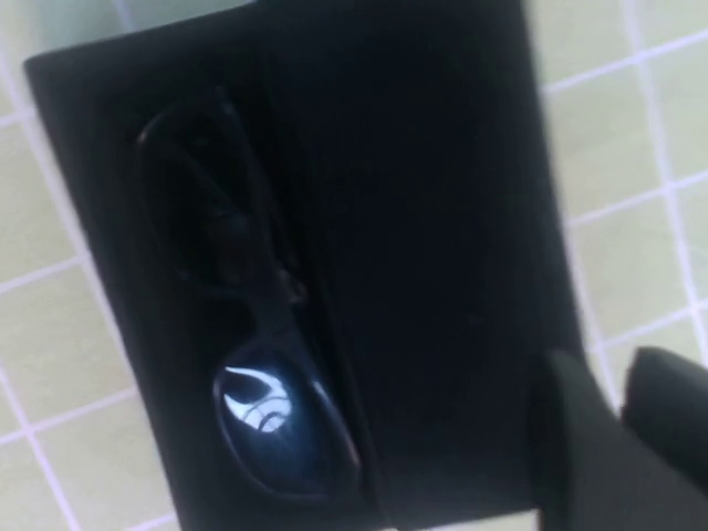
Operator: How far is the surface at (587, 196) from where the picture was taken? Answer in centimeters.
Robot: 23.7
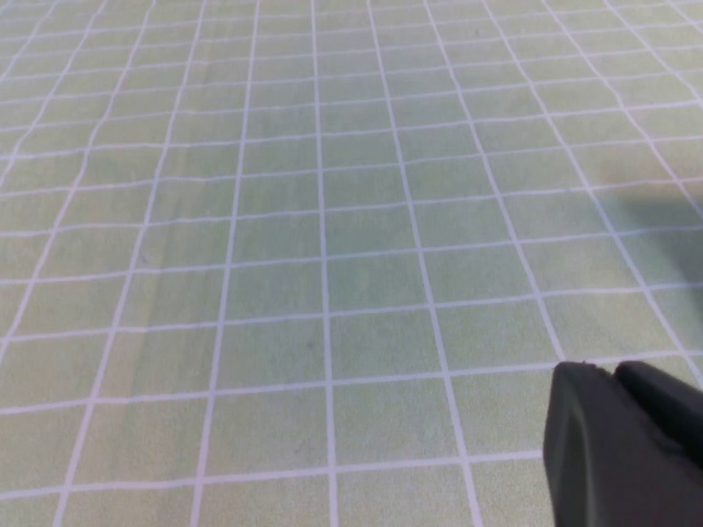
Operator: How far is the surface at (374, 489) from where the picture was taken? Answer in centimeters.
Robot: 24.5
